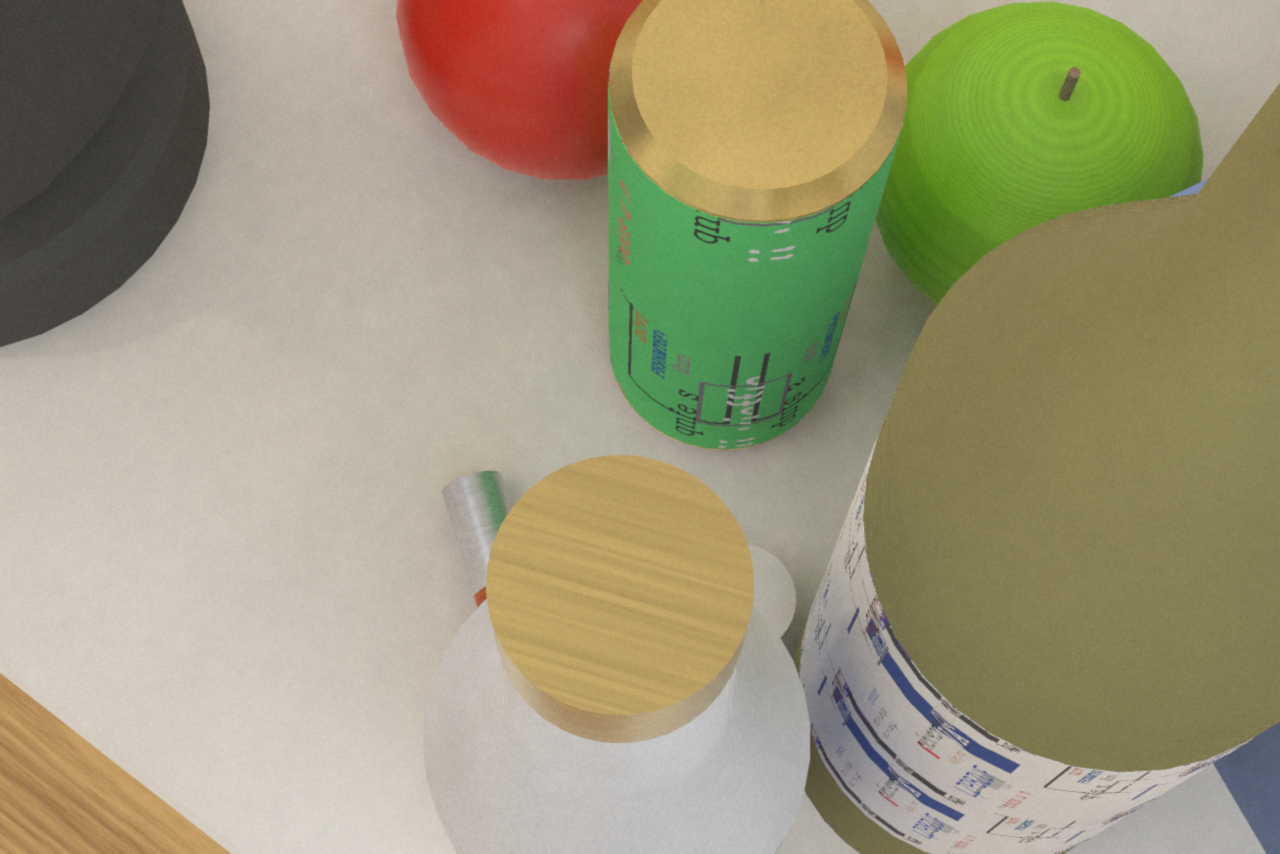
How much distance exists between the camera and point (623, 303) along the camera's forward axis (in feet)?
1.40

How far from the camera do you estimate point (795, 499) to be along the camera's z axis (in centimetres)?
47.3

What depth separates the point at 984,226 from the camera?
0.43m

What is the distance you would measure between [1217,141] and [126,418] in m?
0.27

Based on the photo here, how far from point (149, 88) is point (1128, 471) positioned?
294mm

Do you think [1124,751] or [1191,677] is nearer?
[1191,677]

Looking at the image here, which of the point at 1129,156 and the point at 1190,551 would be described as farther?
the point at 1129,156

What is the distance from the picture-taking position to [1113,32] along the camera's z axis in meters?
0.44

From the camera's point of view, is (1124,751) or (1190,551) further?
(1124,751)

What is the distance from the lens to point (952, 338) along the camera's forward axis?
0.28 meters

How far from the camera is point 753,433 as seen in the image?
46.3 cm

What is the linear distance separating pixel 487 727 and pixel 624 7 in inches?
8.03

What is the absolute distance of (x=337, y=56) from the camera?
50.9 centimetres

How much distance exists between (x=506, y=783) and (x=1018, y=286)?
9.8 centimetres

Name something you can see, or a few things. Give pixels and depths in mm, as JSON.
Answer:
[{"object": "can", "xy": [742, 204], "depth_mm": 352}]

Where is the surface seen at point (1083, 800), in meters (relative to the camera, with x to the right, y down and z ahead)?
(0.071, 0.060, 0.328)

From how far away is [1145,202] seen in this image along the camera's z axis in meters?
0.27

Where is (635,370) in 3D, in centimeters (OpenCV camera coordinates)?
(-0.1, -1.2, 45.0)
